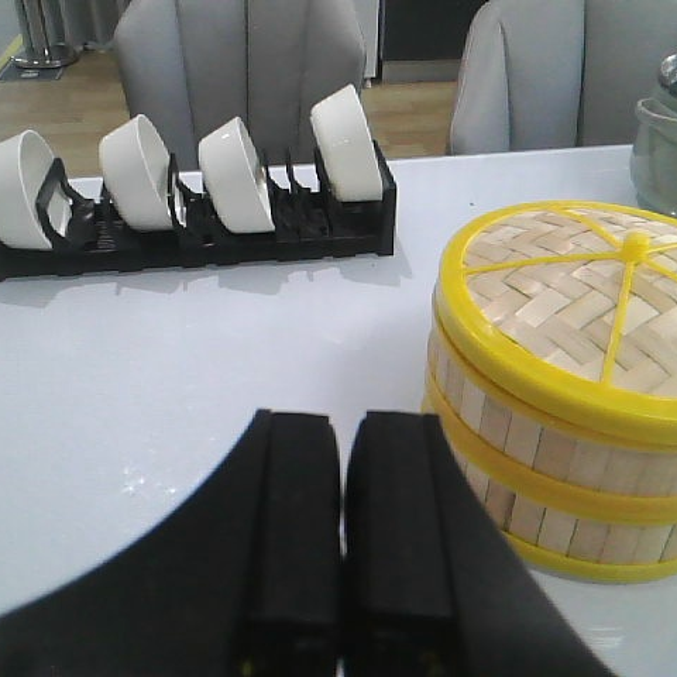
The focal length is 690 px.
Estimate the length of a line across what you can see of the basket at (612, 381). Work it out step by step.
True size ≈ 24.9 cm
Edge pixels: (585, 578), (631, 208)
Size in the image = √((631 - 585)² + (578 - 208)²) = 373 px
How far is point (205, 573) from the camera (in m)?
0.071
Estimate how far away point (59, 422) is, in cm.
51.6
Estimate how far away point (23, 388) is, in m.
0.546
